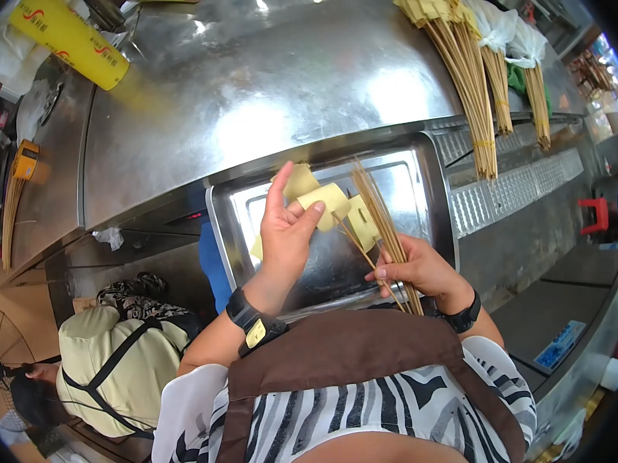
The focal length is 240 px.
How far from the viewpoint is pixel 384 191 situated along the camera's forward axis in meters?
0.39

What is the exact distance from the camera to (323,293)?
415 millimetres

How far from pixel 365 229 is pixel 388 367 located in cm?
23.1

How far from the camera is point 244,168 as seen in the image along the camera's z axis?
390mm

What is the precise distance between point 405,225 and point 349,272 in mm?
129

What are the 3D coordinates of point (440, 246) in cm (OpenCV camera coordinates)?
(24.0, 2.9, 38.5)

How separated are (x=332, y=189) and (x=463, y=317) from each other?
268 mm

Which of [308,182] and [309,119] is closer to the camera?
[309,119]

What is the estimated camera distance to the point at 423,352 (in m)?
0.20

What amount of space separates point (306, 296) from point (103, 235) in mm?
454

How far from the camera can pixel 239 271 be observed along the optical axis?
1.243 feet

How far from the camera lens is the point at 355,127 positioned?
289mm

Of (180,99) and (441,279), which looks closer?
(441,279)

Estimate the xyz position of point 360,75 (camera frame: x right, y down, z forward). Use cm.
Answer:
(8.0, -23.0, 29.3)

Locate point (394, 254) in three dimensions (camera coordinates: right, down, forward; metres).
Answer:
(0.115, 0.032, 0.305)

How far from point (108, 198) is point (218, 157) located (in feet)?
0.78

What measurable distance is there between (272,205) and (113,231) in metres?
0.39

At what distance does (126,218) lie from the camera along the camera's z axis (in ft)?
1.23

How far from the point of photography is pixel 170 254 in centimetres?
104.3

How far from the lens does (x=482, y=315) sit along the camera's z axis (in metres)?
0.27
